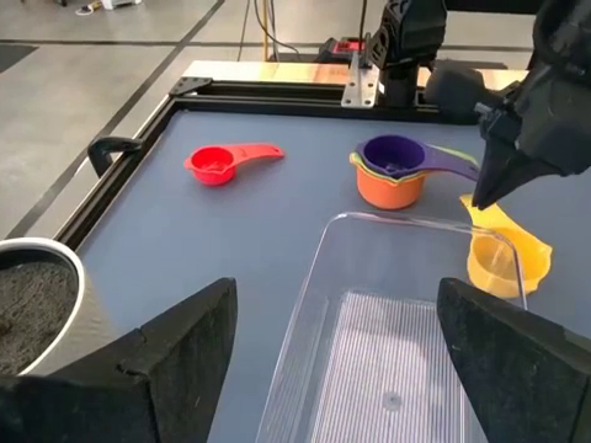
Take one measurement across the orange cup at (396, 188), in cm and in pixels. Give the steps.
Physical size ~ 7.8 cm
Edges: (356, 177), (420, 195)
Size in the image = sqrt((420 - 356)**2 + (195 - 177)**2) = 66 px
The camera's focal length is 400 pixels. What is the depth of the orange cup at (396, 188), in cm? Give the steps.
Depth = focal length * physical size / size in the image = 400 * 7.8 / 66 = 47.3 cm
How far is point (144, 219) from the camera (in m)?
0.50
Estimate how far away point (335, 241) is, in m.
0.35
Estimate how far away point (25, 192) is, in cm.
188.1
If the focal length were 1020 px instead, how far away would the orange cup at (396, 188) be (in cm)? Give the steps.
Depth = focal length * physical size / size in the image = 1020 * 7.8 / 66 = 120.5 cm
